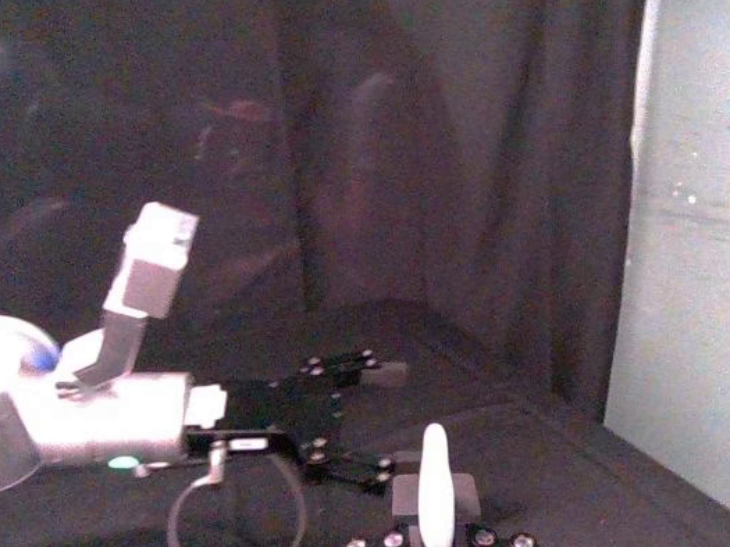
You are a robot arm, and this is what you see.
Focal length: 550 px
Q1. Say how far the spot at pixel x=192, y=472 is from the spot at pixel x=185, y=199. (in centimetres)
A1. My estimate is 38.8 centimetres.

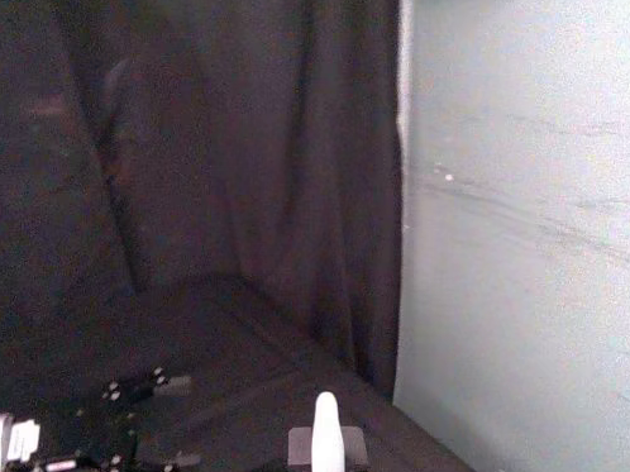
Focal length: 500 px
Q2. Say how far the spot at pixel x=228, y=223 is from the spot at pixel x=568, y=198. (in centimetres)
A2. My estimate is 54.4 centimetres.

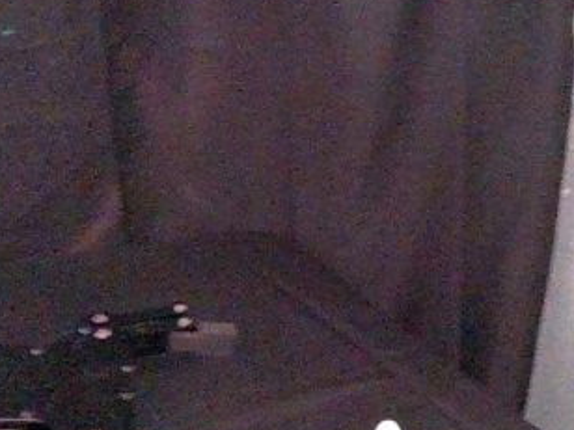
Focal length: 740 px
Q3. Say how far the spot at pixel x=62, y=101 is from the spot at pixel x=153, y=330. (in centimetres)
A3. My estimate is 43.1 centimetres.

